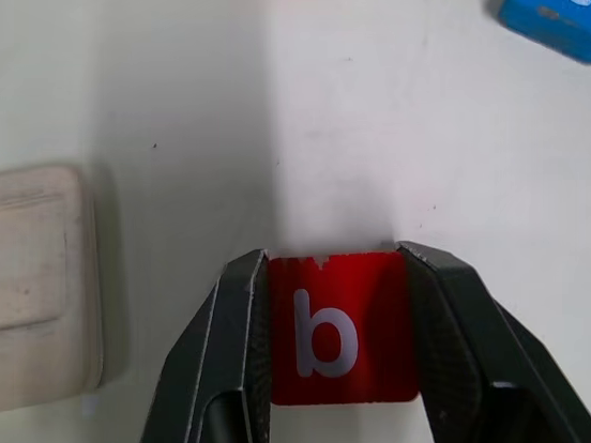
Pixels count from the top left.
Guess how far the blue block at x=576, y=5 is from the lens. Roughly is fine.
11cm.
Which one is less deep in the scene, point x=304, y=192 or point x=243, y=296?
Point x=243, y=296.
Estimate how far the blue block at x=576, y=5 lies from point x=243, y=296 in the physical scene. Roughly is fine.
12cm.
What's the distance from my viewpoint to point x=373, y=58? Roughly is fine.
12cm.
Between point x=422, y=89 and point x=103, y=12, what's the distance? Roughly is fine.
10cm.
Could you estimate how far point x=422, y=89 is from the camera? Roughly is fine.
12cm.
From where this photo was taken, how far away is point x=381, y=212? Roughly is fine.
11cm.
